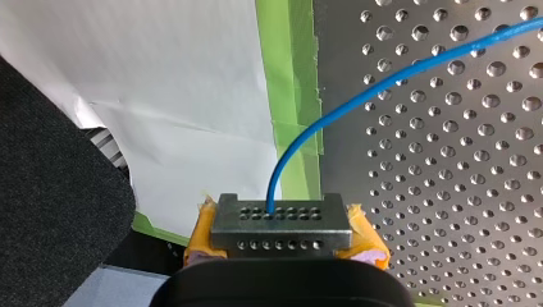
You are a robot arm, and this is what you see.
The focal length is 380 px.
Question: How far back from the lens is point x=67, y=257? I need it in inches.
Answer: 18.6 in

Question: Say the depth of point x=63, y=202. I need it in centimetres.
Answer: 47.2 cm

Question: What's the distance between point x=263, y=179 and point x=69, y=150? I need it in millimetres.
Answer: 273 mm

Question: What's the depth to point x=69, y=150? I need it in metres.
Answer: 0.483 m

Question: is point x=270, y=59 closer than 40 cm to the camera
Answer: yes

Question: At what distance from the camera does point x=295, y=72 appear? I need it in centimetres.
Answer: 27.1 cm

